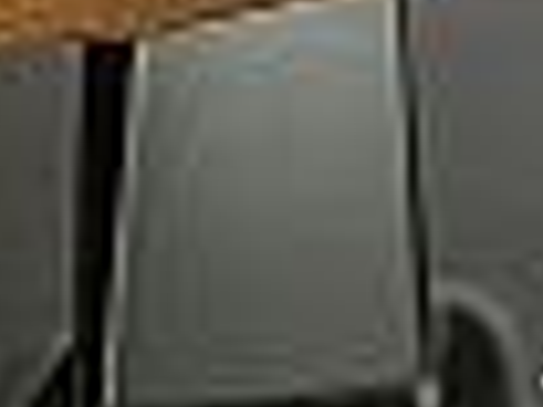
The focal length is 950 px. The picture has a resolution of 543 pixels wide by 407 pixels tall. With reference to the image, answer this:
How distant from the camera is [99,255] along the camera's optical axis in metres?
0.532

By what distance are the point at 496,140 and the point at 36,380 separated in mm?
272

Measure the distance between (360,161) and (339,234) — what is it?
1.65 inches

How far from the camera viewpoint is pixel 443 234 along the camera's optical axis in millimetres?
438

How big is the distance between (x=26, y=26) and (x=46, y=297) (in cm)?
33.9

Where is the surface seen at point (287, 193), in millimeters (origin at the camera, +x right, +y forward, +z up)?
(9, 515, 6)

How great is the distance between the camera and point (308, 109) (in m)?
0.530

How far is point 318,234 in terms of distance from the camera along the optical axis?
497 mm

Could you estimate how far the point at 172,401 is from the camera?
0.497 meters

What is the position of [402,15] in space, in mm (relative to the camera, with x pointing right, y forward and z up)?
(68, 490, 97)

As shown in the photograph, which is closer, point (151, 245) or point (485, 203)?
point (485, 203)

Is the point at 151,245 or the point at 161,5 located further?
the point at 161,5

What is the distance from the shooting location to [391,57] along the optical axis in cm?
51.7

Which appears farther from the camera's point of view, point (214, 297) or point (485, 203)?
point (214, 297)

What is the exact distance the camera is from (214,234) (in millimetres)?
525

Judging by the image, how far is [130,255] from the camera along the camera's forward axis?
54.1 cm

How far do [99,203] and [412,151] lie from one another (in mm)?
183

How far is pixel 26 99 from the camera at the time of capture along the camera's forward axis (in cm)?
56.4

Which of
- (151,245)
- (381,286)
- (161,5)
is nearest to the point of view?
(381,286)

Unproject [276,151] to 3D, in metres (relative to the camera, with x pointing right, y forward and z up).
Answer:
(0.004, 0.528, 0.029)

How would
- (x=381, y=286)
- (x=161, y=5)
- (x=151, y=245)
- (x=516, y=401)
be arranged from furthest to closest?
1. (x=161, y=5)
2. (x=151, y=245)
3. (x=381, y=286)
4. (x=516, y=401)

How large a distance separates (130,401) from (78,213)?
0.108 metres

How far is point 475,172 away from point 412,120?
4.6 cm
